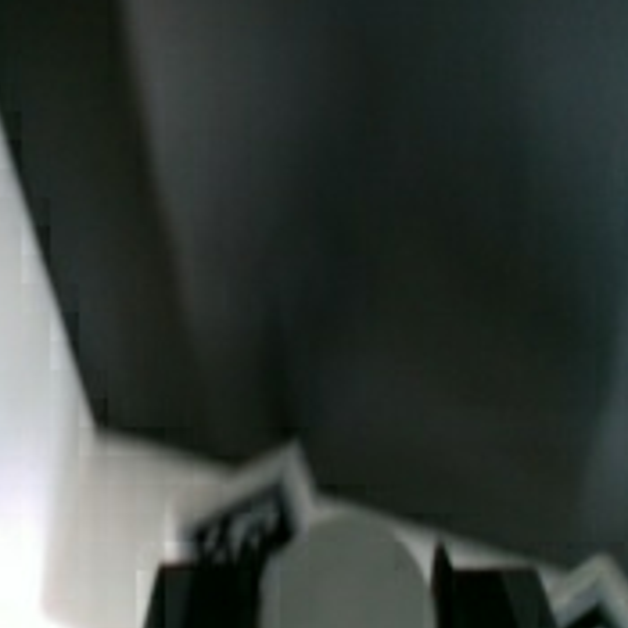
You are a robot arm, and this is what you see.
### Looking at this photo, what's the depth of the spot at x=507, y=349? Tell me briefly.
The spot at x=507, y=349 lies at roughly 10.4 centimeters from the camera.

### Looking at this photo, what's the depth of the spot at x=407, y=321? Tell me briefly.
The spot at x=407, y=321 lies at roughly 10.7 centimeters from the camera.

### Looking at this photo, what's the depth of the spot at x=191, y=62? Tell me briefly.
The spot at x=191, y=62 lies at roughly 9.3 centimeters from the camera.

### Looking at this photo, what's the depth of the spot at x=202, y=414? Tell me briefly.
The spot at x=202, y=414 lies at roughly 13.8 centimeters from the camera.

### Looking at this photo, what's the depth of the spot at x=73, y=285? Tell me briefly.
The spot at x=73, y=285 lies at roughly 12.7 centimeters from the camera.

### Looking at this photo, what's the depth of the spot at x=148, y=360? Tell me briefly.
The spot at x=148, y=360 lies at roughly 13.3 centimeters from the camera.

